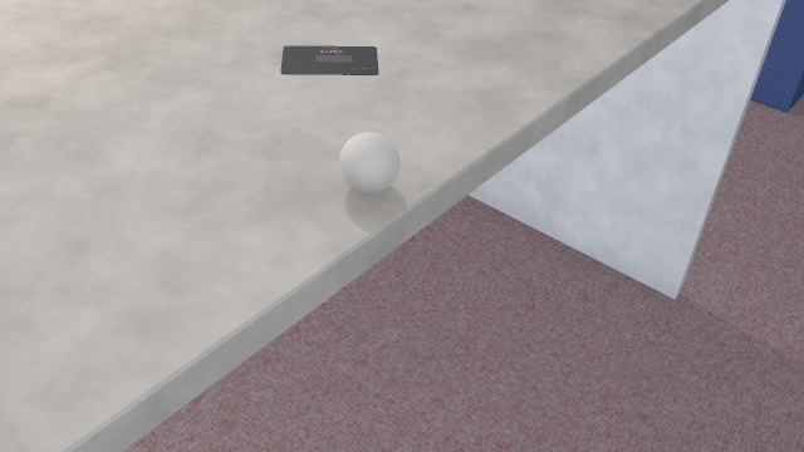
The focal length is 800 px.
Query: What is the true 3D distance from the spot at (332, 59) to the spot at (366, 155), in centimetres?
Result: 21
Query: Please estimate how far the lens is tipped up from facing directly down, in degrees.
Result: 51
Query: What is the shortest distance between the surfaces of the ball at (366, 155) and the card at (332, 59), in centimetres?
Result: 15
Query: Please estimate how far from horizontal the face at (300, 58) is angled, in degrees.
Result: 0
